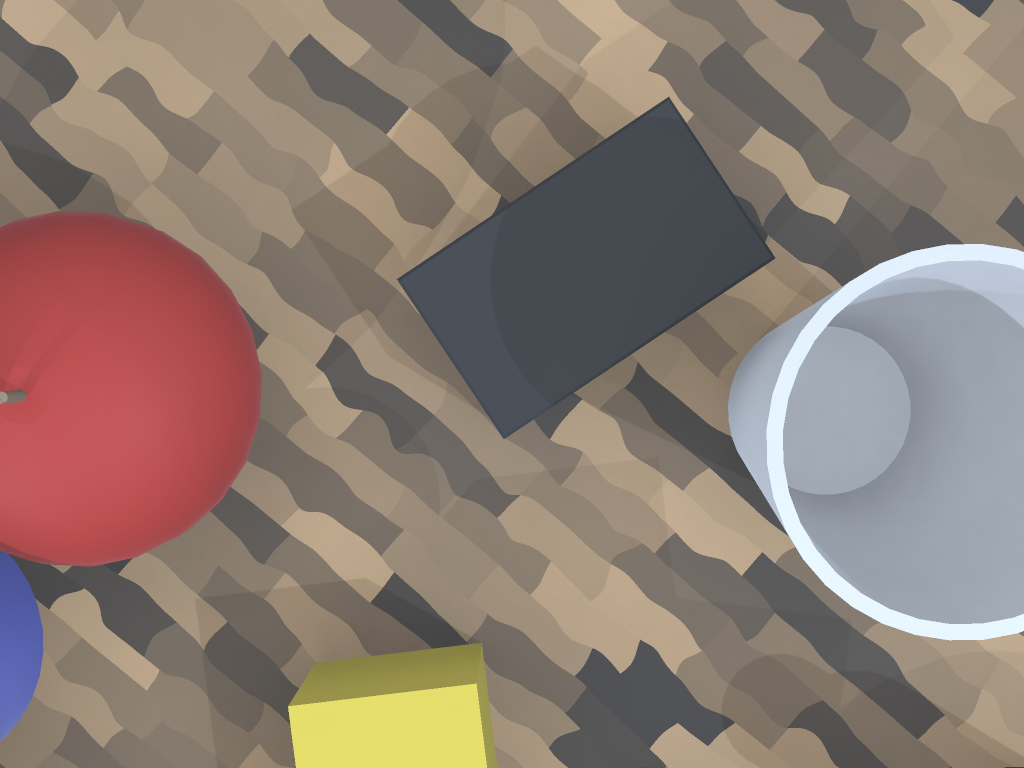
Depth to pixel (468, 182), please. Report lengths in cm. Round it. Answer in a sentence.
Along the camera's viewing axis, pixel (468, 182) is 35 cm out.

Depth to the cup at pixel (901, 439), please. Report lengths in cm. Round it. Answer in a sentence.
Along the camera's viewing axis, the cup at pixel (901, 439) is 35 cm out.

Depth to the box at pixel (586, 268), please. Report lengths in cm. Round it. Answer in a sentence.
Along the camera's viewing axis, the box at pixel (586, 268) is 31 cm out.

